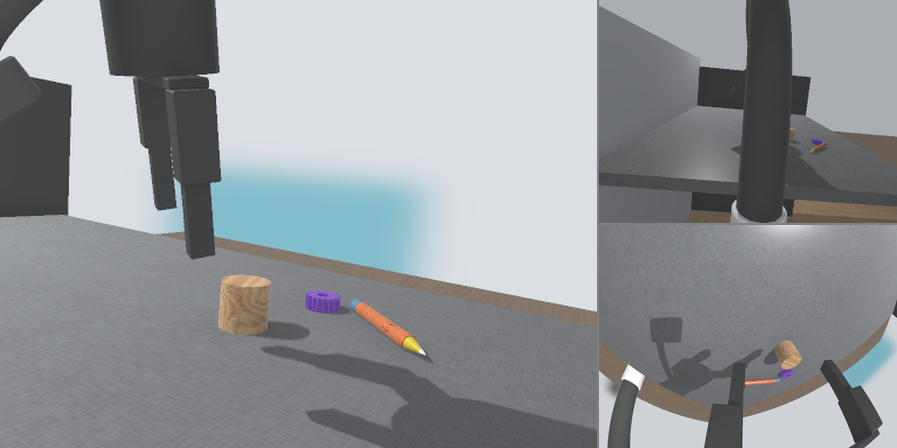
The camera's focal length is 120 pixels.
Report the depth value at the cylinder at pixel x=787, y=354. Depth: 22.2 centimetres.
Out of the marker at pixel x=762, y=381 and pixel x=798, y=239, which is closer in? Looks like pixel x=798, y=239.
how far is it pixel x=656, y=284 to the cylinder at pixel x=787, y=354 Estimated: 26.4 centimetres.
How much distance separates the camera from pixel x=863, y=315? Depth: 25.2 centimetres.
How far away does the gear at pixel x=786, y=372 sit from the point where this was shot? 31.8 centimetres.
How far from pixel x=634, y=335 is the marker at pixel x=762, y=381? Best guess: 35.7 centimetres.
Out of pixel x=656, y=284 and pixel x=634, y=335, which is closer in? Pixel x=656, y=284 is closer.
